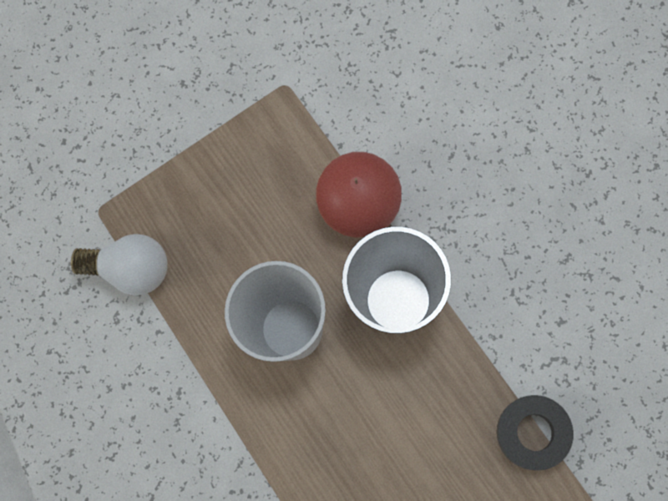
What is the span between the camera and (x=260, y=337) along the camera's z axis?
0.836 meters

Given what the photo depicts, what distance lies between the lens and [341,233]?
33.06 inches

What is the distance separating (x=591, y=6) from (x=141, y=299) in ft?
1.740

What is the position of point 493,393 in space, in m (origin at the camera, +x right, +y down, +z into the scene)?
(0.145, 0.130, 0.828)

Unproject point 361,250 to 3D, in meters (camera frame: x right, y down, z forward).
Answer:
(0.024, 0.000, 0.774)

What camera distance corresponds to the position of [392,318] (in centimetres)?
84.7

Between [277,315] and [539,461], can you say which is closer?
[539,461]

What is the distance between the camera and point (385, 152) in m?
0.892

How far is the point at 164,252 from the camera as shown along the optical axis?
0.854 meters

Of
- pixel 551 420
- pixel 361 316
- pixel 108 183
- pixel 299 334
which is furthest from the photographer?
pixel 108 183

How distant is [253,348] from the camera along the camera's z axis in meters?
0.774

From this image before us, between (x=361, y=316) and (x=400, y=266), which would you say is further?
(x=400, y=266)

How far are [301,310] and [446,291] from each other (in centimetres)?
16.6

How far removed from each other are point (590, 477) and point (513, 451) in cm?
7.5

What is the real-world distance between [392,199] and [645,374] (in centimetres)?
27.8

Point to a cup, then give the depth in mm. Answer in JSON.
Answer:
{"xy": [396, 280], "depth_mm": 856}

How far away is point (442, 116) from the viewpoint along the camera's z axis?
895 mm

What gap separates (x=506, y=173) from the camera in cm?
87.7
